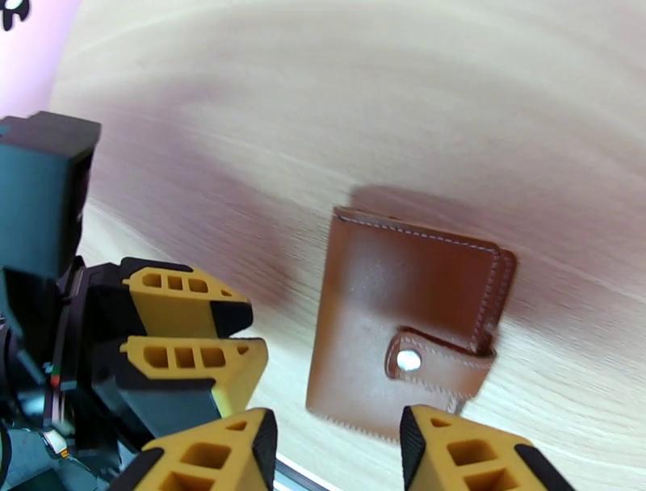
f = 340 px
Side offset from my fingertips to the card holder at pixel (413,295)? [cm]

2.7 cm to the right

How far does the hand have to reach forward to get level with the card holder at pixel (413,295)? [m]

about 0.047 m

